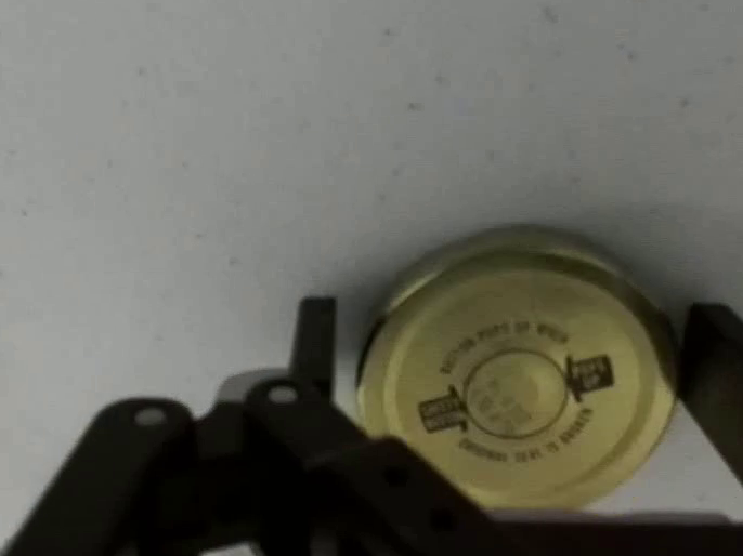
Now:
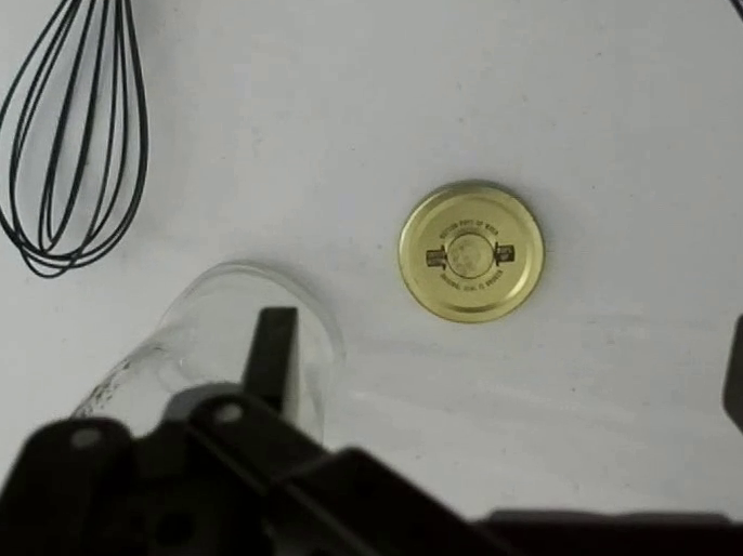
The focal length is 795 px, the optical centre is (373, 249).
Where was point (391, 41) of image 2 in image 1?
out of view
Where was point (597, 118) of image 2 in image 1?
[736, 23]
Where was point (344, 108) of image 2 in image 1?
[152, 158]
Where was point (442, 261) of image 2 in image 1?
[457, 416]
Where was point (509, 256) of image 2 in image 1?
[602, 378]
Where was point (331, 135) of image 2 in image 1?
[146, 222]
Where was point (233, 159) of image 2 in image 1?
out of view
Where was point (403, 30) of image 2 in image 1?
out of view
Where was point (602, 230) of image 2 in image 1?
out of view
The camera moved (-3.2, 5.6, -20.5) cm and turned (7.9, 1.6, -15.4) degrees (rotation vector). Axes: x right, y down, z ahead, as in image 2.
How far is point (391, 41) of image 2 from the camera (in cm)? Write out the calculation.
In image 1: out of view, so can't triangulate
Depth by eye ≈ 35.3 cm
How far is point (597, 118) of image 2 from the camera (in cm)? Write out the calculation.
In image 1: (736, 23)
Lens distortion: small
Without the rotation = (736, 23) rotated by (-7.9, -1.6, 15.4) degrees = (733, 235)
Shift in x = 733 - 597 = 136 px
Pixels from centre = 733 - 373 = 360 px
Depth = (focal length × move right - pixels from centre × move ahead) / shift = (795 × (-3.2) - 360 × (-20.5)) / 136 = (-2544 - (-7380)) / 136 = 4836 / 136 = 35.6 cm
